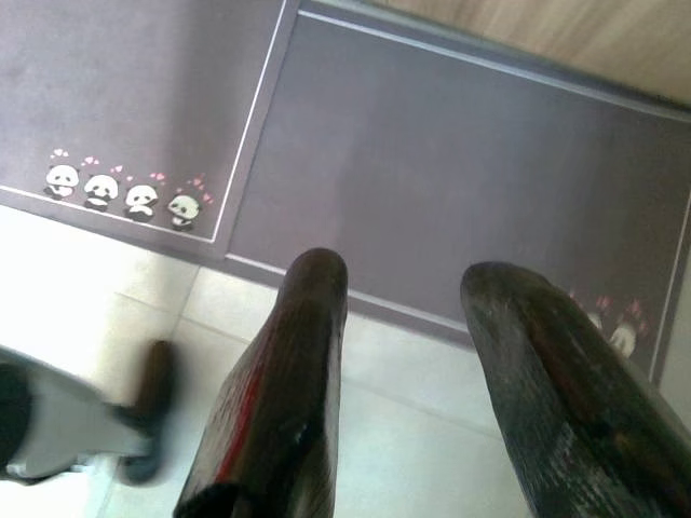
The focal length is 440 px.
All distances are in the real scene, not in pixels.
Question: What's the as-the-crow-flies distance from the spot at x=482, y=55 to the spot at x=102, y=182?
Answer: 66.1 cm

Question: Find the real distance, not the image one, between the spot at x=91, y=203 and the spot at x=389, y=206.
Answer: 49.0 cm

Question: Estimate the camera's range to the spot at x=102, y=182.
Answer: 71.9 cm

